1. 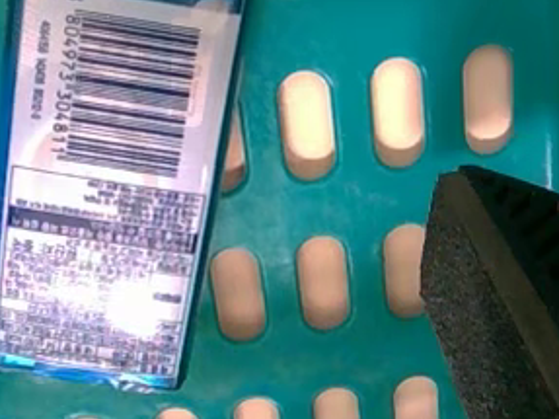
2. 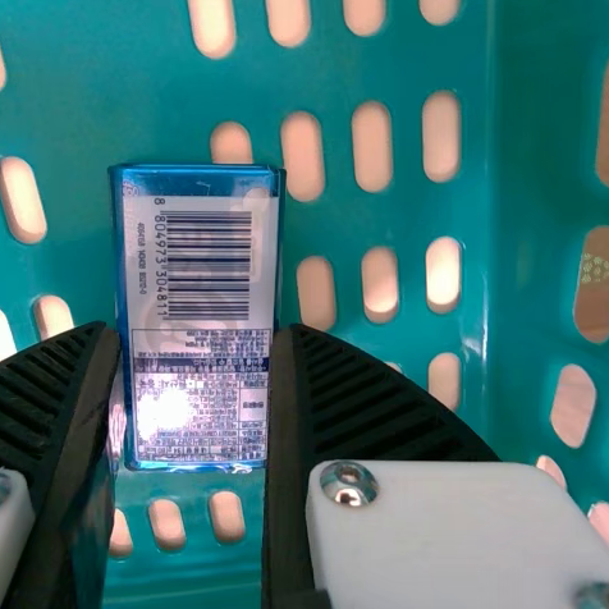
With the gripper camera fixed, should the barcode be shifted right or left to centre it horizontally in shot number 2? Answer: right
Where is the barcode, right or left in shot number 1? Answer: left
